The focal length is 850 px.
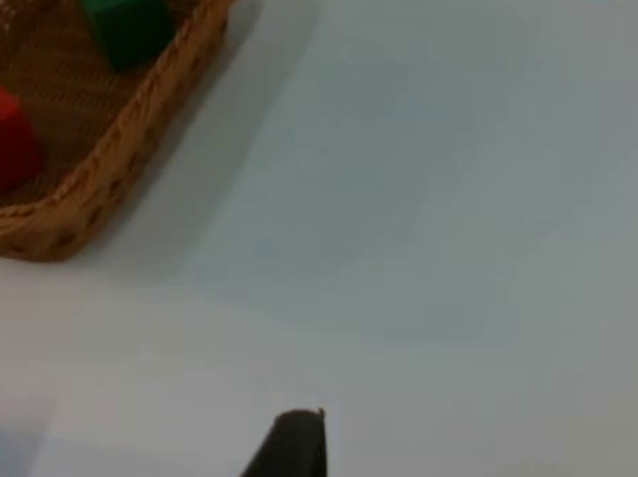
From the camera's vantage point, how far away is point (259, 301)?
1.572ft

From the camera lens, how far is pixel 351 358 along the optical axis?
1.474ft

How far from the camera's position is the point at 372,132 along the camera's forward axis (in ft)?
1.83

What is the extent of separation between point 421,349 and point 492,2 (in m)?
0.31

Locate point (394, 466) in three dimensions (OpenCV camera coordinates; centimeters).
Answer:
(3.7, 11.0, 40.9)

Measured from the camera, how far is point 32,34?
2.094 ft

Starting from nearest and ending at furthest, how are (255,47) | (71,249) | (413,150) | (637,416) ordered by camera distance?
(637,416), (71,249), (413,150), (255,47)

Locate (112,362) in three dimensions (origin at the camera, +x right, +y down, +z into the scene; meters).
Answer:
(-0.110, 0.066, 0.462)

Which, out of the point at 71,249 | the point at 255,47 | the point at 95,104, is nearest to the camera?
the point at 71,249

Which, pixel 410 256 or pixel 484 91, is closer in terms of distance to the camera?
pixel 410 256

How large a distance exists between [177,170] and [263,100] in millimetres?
82

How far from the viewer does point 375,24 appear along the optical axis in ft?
2.07

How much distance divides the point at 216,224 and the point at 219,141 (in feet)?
0.24

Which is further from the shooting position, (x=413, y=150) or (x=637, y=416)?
(x=413, y=150)

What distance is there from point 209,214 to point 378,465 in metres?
0.19

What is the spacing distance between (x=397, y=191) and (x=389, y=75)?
0.11 meters

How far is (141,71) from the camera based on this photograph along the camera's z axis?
601 millimetres

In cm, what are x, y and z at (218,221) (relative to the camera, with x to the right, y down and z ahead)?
(-6.1, -1.0, 52.0)

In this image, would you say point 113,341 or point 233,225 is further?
point 233,225

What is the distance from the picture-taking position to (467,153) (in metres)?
0.54

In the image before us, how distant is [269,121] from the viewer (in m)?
0.57

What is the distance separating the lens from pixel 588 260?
475 mm

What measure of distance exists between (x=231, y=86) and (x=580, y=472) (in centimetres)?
34.9
